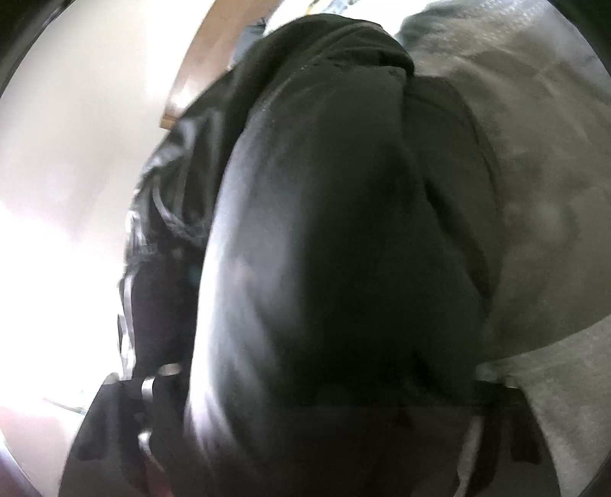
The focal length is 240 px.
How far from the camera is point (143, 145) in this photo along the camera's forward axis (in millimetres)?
1474

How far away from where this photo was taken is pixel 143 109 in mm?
1193

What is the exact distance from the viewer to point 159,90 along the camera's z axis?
43.20 inches

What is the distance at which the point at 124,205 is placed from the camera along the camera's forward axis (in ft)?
4.43

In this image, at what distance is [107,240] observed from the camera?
47.12 inches

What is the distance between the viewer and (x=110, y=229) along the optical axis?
1.23 metres
